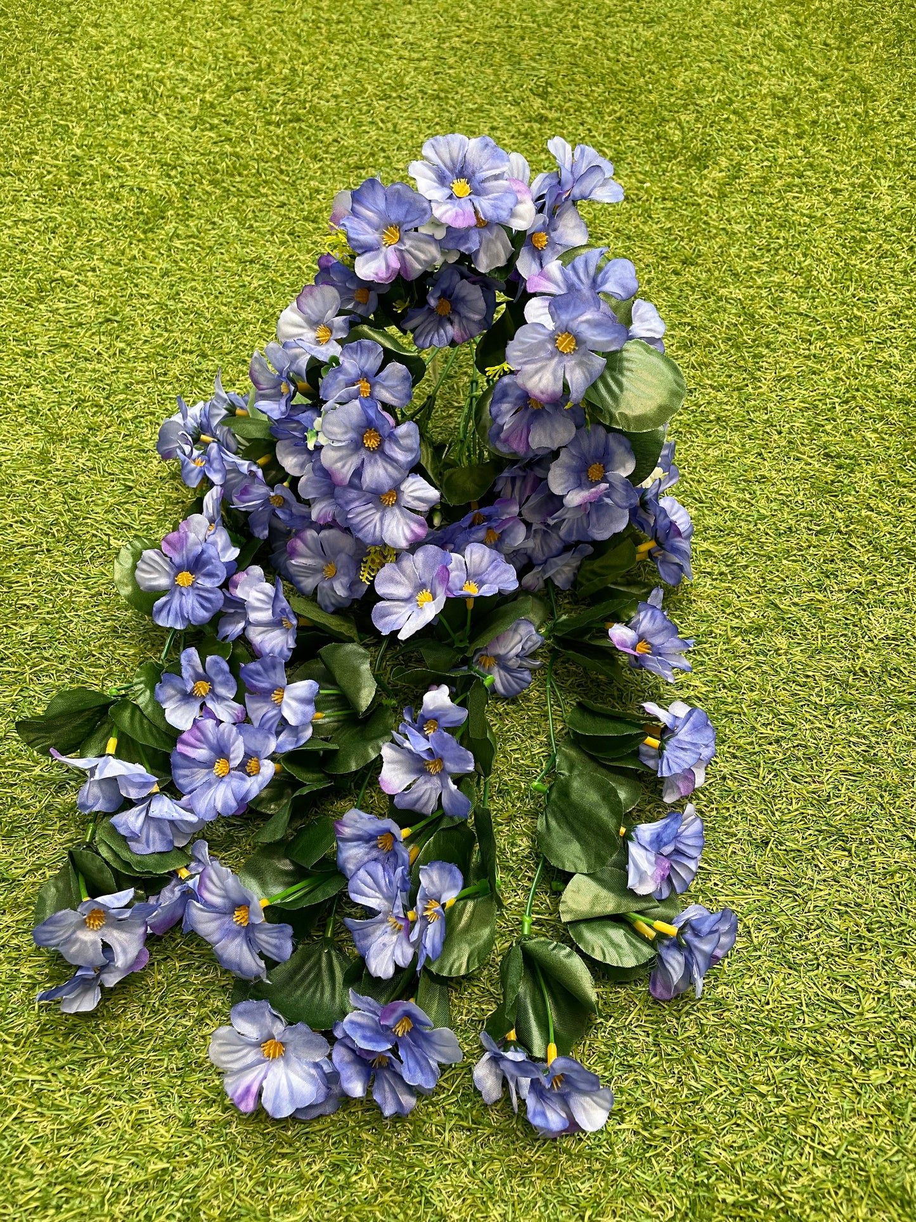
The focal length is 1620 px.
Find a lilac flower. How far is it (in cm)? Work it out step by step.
Position in the image: (270, 1061)
Edges: (217, 1027), (326, 1098)
Size in pixels = √((326 − 217)² + (1098 − 1027)²) = 130 px
Physical size ≈ 7.2 cm
Distance from the camera = focal length × physical size ÷ size in pixels = 1620 × 7.2 ÷ 130 = 89.7 cm
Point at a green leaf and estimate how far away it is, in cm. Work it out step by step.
Position in the image: (579, 814)
Edges: (577, 747), (580, 872)
Size in pixels = √((580 − 577)² + (872 − 747)²) = 125 px
Physical size ≈ 7.6 cm
Distance from the camera = focal length × physical size ÷ size in pixels = 1620 × 7.6 ÷ 125 = 98.5 cm
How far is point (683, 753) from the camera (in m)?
0.991
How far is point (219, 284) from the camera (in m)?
1.258
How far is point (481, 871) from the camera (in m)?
0.977
